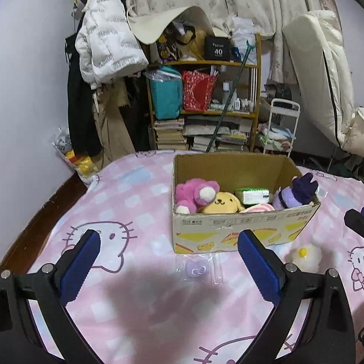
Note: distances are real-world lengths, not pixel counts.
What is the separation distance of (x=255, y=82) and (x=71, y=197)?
4.963 feet

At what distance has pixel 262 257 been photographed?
0.258ft

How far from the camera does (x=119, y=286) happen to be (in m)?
0.23

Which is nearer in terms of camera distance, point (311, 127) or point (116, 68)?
point (116, 68)

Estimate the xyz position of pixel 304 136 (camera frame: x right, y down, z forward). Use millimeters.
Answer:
(1093, -397, 1219)

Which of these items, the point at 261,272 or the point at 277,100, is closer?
the point at 261,272

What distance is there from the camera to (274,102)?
78.4 centimetres

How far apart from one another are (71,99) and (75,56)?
10.71 inches

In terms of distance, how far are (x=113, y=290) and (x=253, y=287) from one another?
226 mm

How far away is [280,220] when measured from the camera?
0.747ft

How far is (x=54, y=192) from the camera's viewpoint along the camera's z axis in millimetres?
958

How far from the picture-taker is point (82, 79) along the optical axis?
2.375 feet

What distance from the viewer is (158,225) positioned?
0.33m

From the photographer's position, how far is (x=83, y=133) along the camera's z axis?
0.87 meters

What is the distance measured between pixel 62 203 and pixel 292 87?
1895 mm

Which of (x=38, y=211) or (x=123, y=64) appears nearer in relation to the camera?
(x=123, y=64)

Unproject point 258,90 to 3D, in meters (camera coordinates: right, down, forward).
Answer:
(0.469, -0.542, 0.857)

